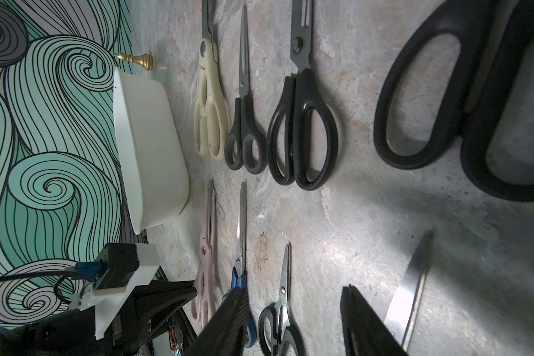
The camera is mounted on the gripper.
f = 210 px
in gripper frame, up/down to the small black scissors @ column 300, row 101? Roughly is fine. 72 millimetres up
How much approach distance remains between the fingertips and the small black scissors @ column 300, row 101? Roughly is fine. 77 millimetres
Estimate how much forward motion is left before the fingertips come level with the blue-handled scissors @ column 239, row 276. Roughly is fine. 96 millimetres
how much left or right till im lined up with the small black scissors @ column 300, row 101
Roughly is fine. 5 millimetres to the right
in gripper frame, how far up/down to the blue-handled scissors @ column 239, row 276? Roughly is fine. 102 millimetres down
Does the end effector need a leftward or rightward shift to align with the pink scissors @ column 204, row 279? left
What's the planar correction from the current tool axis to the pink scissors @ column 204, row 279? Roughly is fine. 127 millimetres to the left, then 168 millimetres down
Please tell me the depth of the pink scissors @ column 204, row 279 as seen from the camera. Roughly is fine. 301 millimetres
